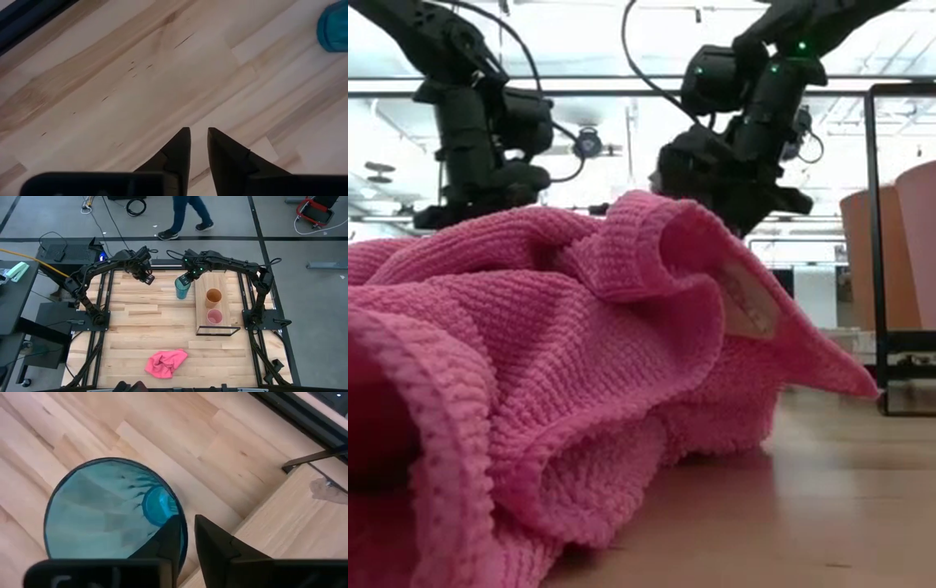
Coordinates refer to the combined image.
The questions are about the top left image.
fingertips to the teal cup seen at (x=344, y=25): 22 cm.
